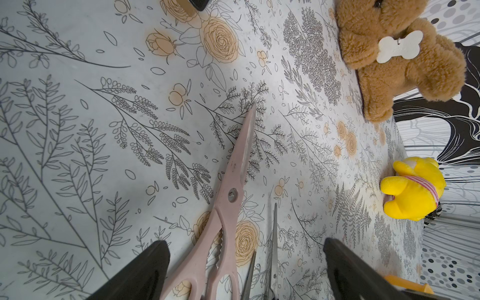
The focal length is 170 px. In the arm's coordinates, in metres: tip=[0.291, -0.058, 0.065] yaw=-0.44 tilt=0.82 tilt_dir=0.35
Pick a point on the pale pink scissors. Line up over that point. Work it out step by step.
Pale pink scissors: at (224, 215)
Spot straight below the gripper: (203, 221)
Gap right in the image ~ 0.016 m
Gap up in the image ~ 0.004 m
Image right, in the arm's axes = (cos(yaw), sin(yaw)) = (cos(-0.44), sin(-0.44)) = (0.905, -0.426)
Image up, in the arm's axes = (-sin(yaw), cos(yaw)) = (0.426, 0.905)
Move = gap right * image right + gap up * image up = 0.016 * (0.905, -0.426) + 0.004 * (0.426, 0.905) = (0.016, -0.003) m
Goal = tip + move = (0.291, -0.058) + (0.016, -0.003) = (0.307, -0.061) m
Length of the move = sqrt(0.016**2 + (-0.003)**2) = 0.016 m
Lined up to begin with (within 0.02 m)? 0.016 < 0.02, so yes
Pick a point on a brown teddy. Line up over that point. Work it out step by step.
Brown teddy: at (370, 20)
Spot straight below the gripper: (203, 221)
Gap right in the image ~ 0.244 m
Gap up in the image ~ 0.249 m
Image right, in the arm's axes = (cos(yaw), sin(yaw)) = (cos(-0.44), sin(-0.44)) = (0.905, -0.426)
Image up, in the arm's axes = (-sin(yaw), cos(yaw)) = (0.426, 0.905)
Move = gap right * image right + gap up * image up = 0.244 * (0.905, -0.426) + 0.249 * (0.426, 0.905) = (0.327, 0.121) m
Goal = tip + move = (0.291, -0.058) + (0.327, 0.121) = (0.618, 0.063) m
Length of the move = sqrt(0.327**2 + 0.121**2) = 0.349 m
Lined up to begin with (within 0.02 m)? 0.349 >= 0.02, so no
